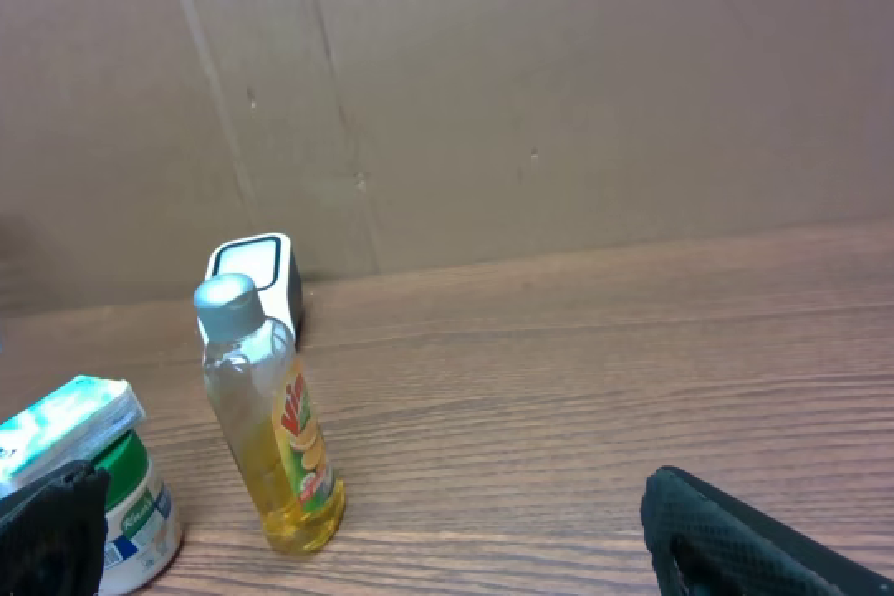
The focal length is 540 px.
[request] What lateral correction lines the TCP up with the bottle near (254, 379)?
[reply] 6.6 cm left.
[request] How far in the gripper's pointing direction does the bottle near (254, 379) lie beyond the fingertips?
[reply] 14.9 cm.
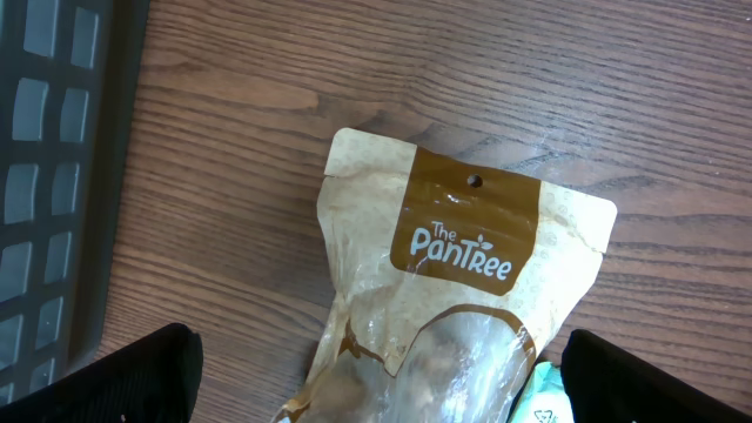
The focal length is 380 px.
[request] What lateral correction lines the TCP up with the brown PanTree pouch near (465, 244)?
[reply] 4.3 cm right.
[request] How far in the gripper's pointing direction does the brown PanTree pouch near (465, 244) lie beyond the fingertips?
[reply] 8.6 cm.
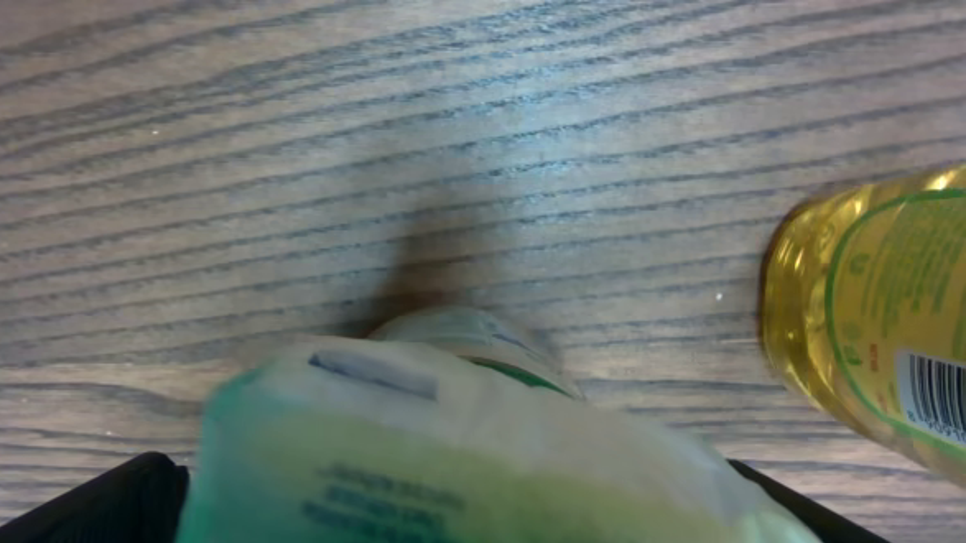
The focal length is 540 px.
[request] What lateral correction lines the TCP up with the green packet near (404, 474)?
[reply] 0.3 cm left.
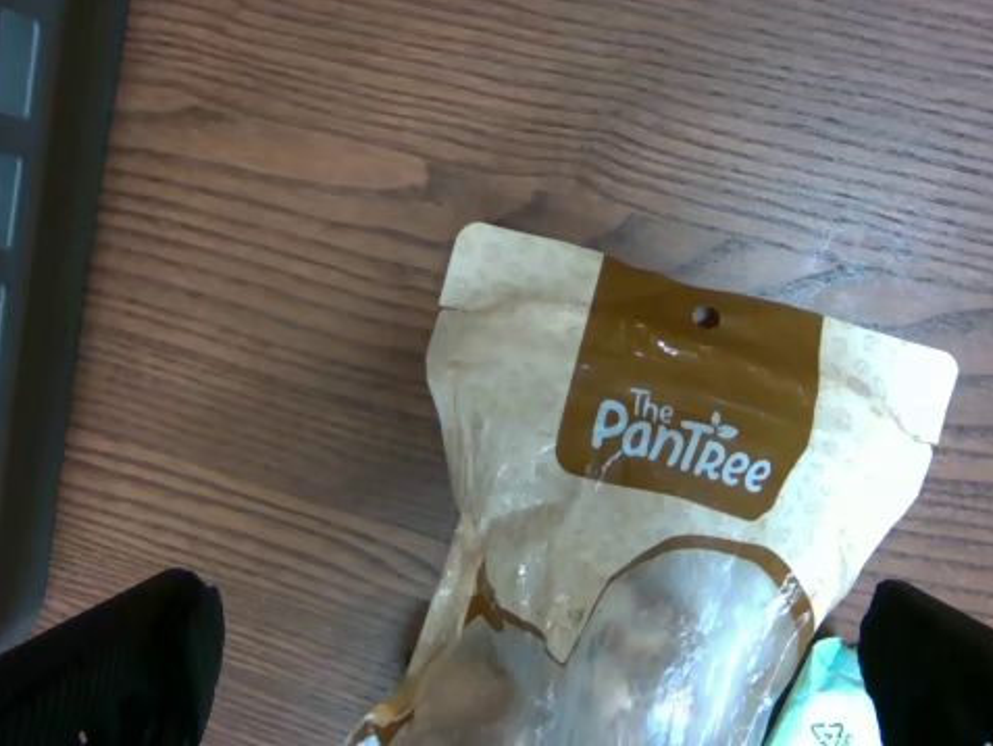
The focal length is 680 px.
[request] What lateral correction lines the TCP up with the brown PanTree pouch near (690, 430)?
[reply] 4.3 cm right.
